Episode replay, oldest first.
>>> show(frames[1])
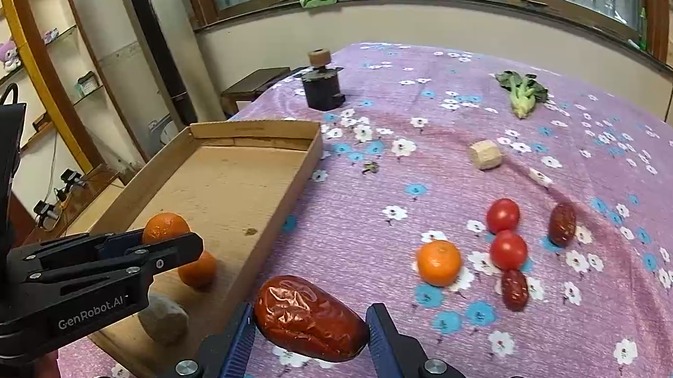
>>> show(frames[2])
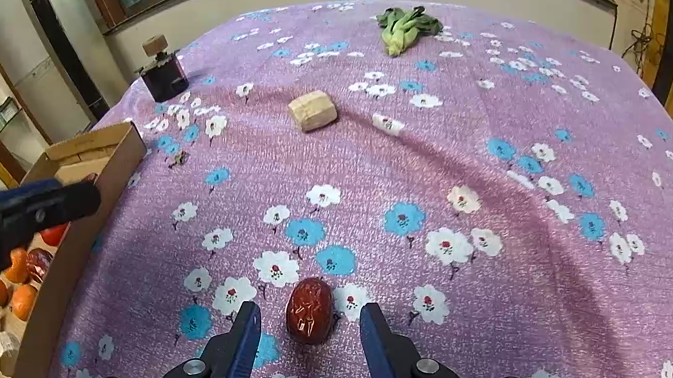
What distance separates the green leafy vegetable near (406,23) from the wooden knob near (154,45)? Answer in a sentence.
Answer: That's roughly 0.327 metres.
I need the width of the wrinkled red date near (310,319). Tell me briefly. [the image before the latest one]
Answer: 0.027 metres wide.
